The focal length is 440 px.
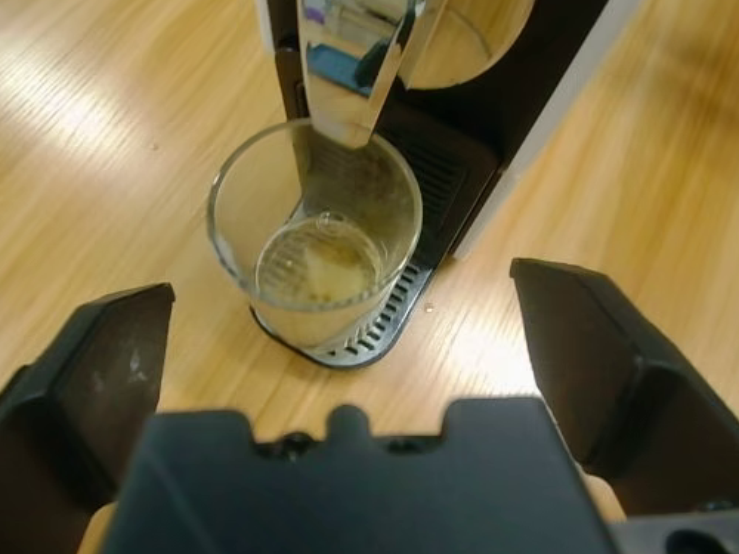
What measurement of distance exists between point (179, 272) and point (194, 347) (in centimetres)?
4.6

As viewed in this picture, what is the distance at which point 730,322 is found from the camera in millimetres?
265

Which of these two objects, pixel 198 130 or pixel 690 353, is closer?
pixel 690 353

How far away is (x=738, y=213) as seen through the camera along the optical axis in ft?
0.962

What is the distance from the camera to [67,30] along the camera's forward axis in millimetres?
306

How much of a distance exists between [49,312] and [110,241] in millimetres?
52

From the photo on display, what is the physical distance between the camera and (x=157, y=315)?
0.362 feet

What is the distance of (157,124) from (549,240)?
25.6 cm

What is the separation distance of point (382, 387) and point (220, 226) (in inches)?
5.03

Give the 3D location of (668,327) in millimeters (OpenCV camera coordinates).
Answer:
(172, 29, 261)

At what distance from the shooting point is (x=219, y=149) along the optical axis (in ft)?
0.922

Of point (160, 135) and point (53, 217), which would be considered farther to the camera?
point (160, 135)

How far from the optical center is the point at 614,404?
82mm

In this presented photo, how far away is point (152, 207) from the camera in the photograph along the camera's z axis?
0.263 m

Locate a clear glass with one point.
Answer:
(314, 235)

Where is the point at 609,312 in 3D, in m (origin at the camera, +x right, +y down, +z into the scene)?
(0.046, 0.007, 0.088)

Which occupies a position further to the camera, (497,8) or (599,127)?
(599,127)

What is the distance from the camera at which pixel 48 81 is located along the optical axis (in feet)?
0.949
